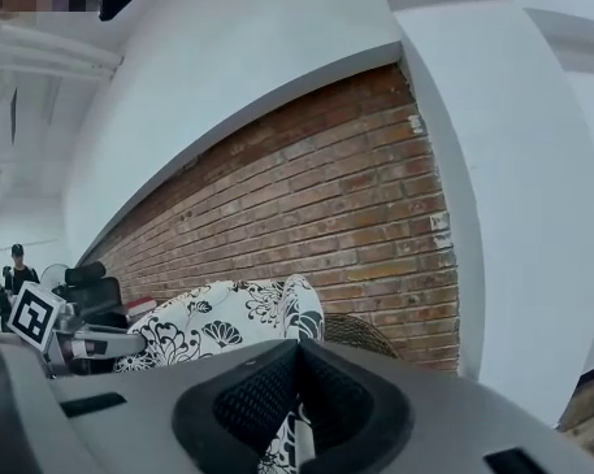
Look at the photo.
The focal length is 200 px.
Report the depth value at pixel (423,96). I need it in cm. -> Approximately 43.0 cm
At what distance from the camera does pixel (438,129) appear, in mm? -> Approximately 415 mm
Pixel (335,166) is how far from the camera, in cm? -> Approximately 64.2 cm
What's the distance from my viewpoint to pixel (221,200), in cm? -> Approximately 86.5 cm
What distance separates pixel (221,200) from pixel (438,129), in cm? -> Approximately 85.1 cm
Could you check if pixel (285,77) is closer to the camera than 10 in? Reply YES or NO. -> NO
